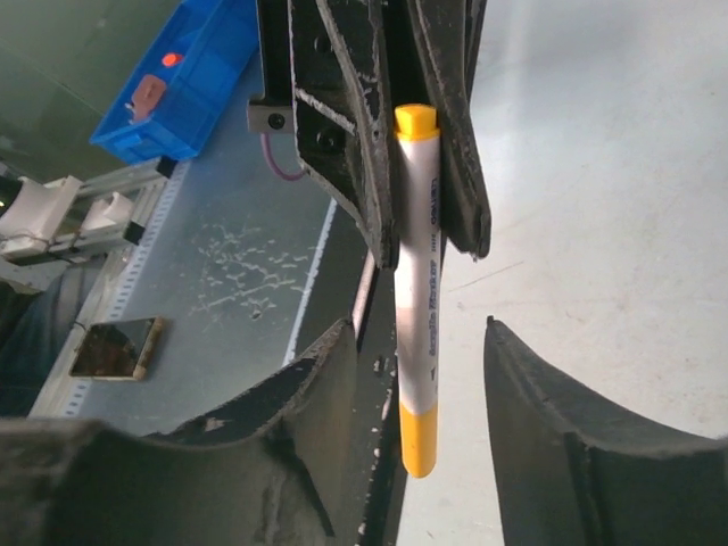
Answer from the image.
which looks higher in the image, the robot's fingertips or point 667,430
the robot's fingertips

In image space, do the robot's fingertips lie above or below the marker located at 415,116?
below

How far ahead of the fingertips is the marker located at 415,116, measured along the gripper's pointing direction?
~0.022 metres

